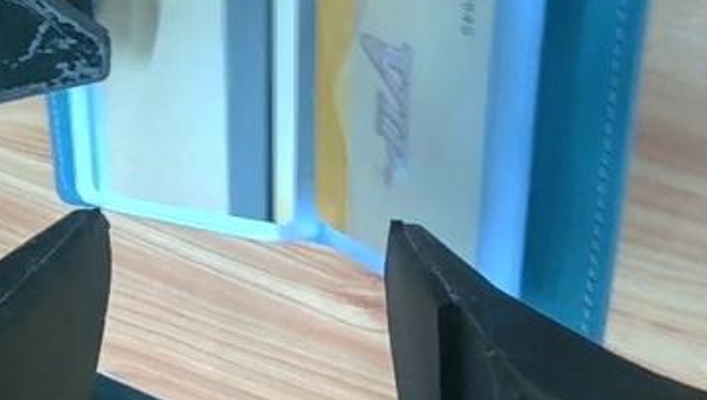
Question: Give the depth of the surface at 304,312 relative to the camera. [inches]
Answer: 9 inches

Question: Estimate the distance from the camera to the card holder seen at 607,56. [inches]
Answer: 7 inches

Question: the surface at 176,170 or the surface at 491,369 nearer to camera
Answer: the surface at 491,369

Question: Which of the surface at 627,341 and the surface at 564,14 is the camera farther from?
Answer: the surface at 627,341

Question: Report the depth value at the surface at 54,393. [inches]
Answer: 4 inches

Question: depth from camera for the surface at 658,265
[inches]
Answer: 8 inches

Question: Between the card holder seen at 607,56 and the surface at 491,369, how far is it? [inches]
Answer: 4 inches

